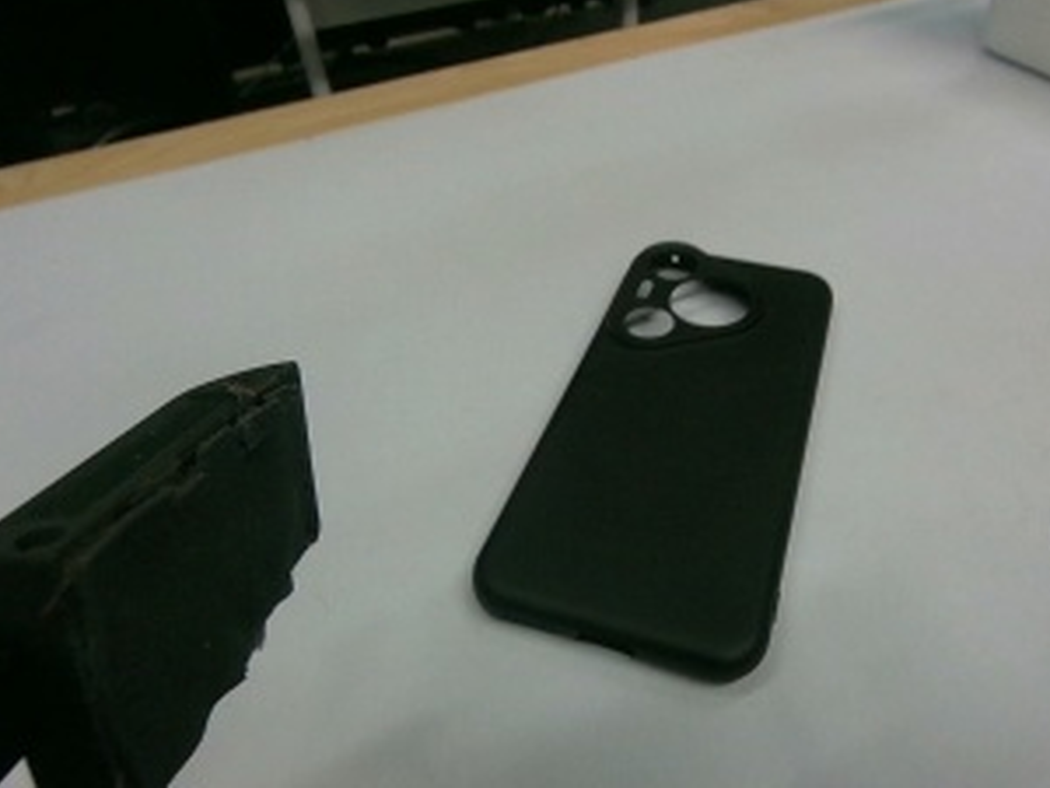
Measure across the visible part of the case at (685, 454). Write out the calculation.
Actual size ≈ 7.5 cm
Endpoints: (553, 415), (795, 487)
Apparent size = √((795 − 553)² + (487 − 415)²) = 252 px
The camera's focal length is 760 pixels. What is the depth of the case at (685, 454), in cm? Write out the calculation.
Distance = focal length × actual size / apparent size = 760 × 7.5 / 252 = 22.6 cm
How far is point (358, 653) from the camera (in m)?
0.192
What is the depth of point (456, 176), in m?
0.367
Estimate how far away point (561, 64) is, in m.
0.510
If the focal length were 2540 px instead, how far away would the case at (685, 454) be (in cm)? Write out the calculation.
Distance = focal length × actual size / apparent size = 2540 × 7.5 / 252 = 75.6 cm
